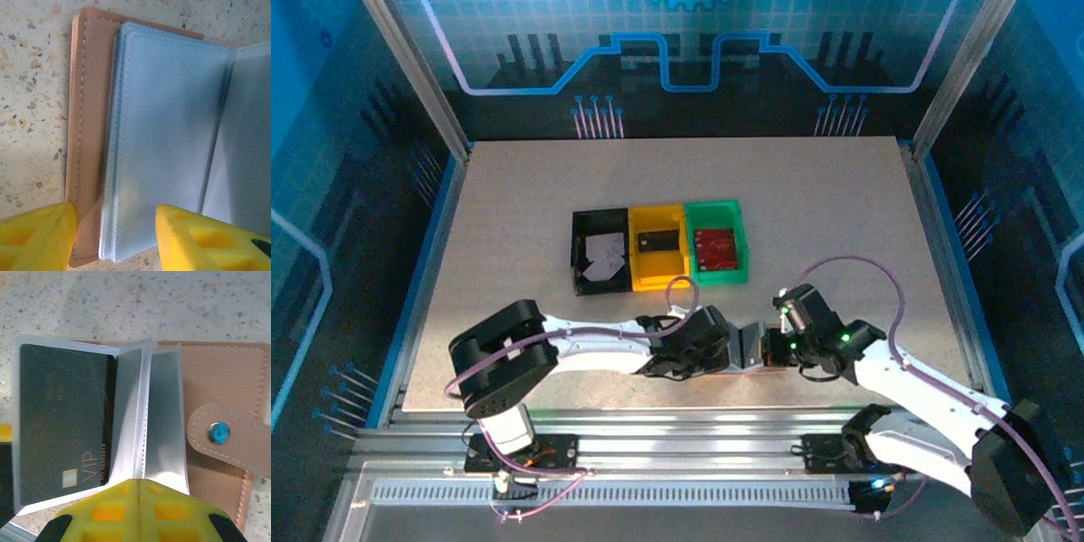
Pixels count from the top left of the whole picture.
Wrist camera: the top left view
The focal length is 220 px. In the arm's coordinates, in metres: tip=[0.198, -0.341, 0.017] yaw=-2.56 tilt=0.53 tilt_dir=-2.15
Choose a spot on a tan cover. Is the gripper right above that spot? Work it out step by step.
Tan cover: pixel (87, 113)
Going straight down, the gripper lands at: (113, 215)
Offset right in the image ≈ -0.009 m
Offset up in the image ≈ 0.044 m
Image right, in the arm's axes = (cos(yaw), sin(yaw)) = (cos(-2.56), sin(-2.56)) = (-0.836, -0.549)
Image up, in the arm's axes = (-sin(yaw), cos(yaw)) = (0.549, -0.836)
Move = offset right × image right + offset up × image up = -0.009 × (-0.836, -0.549) + 0.044 × (0.549, -0.836) = (0.032, -0.032) m
Target = tip + move = (0.198, -0.341) + (0.032, -0.032) = (0.230, -0.373) m
Length of the move = √(0.032² + (-0.032)²) = 0.045 m
Lined up (within 0.02 m)? 0.045 ≥ 0.02, so no
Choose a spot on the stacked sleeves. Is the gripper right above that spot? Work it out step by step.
Stacked sleeves: pixel (166, 130)
Going straight down, the gripper lands at: (113, 215)
Offset right in the image ≈ 0.021 m
Offset up in the image ≈ 0.036 m
Image right, in the arm's axes = (cos(yaw), sin(yaw)) = (cos(-2.56), sin(-2.56)) = (-0.836, -0.549)
Image up, in the arm's axes = (-sin(yaw), cos(yaw)) = (0.549, -0.836)
Move = offset right × image right + offset up × image up = 0.021 × (-0.836, -0.549) + 0.036 × (0.549, -0.836) = (0.002, -0.042) m
Target = tip + move = (0.198, -0.341) + (0.002, -0.042) = (0.200, -0.383) m
Length of the move = √(0.002² + (-0.042)²) = 0.042 m
Lined up (within 0.02 m)? 0.042 ≥ 0.02, so no
